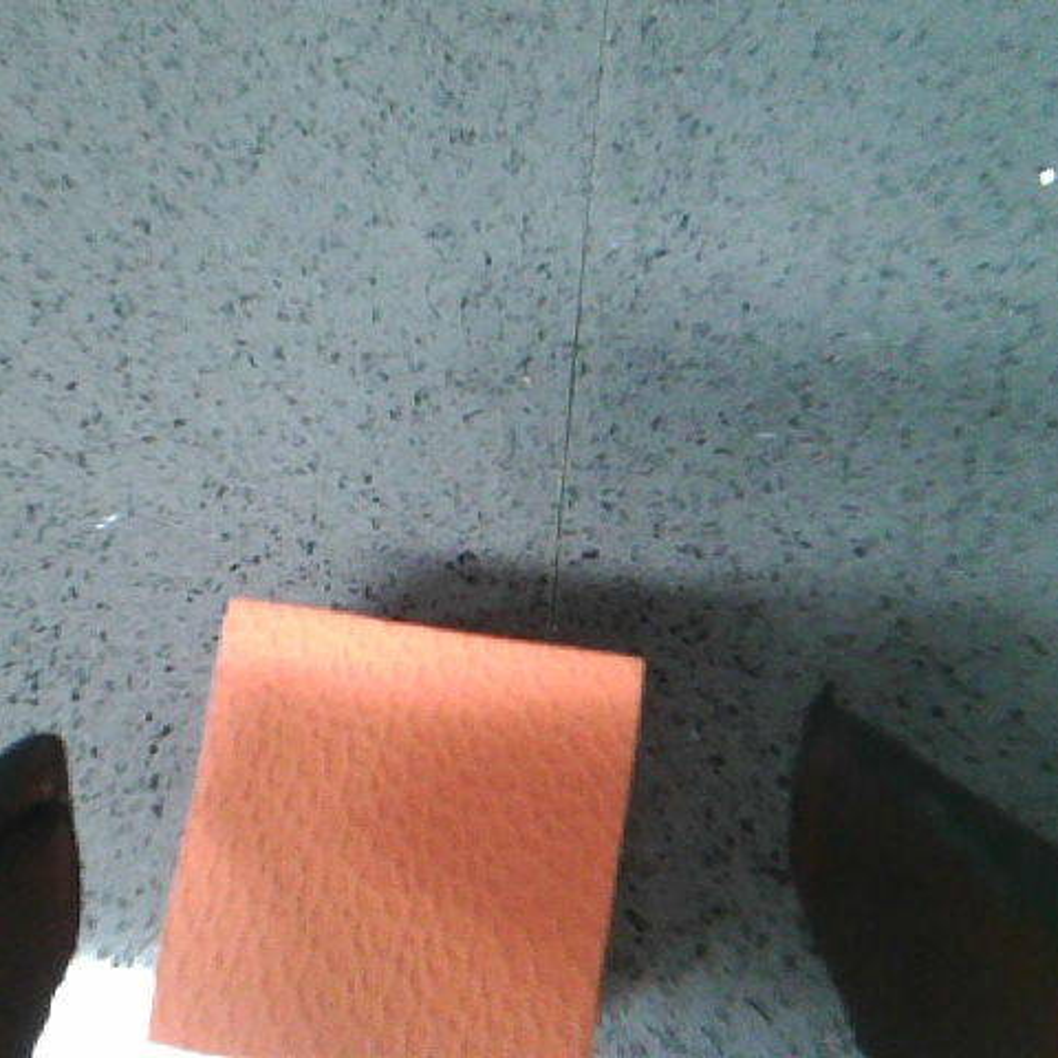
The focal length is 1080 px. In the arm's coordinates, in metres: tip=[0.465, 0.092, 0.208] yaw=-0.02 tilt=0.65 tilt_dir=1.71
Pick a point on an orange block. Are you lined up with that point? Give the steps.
Orange block: at (400, 869)
Where the gripper would land if it went straight down: (471, 804)
Error right in the picture ~ -0.010 m
Error up in the picture ~ -0.008 m
Picture right, in the arm's axes = (cos(yaw), sin(yaw)) = (cos(-0.02), sin(-0.02)) = (1.000, -0.020)
Picture up, in the arm's axes = (-sin(yaw), cos(yaw)) = (0.020, 1.000)
Move = error right * picture right + error up * picture up = -0.010 * (1.000, -0.020) + (-0.008) * (0.020, 1.000) = (-0.010, -0.008) m
New position = tip + move = (0.465, 0.092) + (-0.010, -0.008) = (0.455, 0.084) m
Distance to move = sqrt((-0.010)**2 + (-0.008)**2) = 0.013 m
Lined up (within 0.02 m)? 0.013 < 0.02, so yes
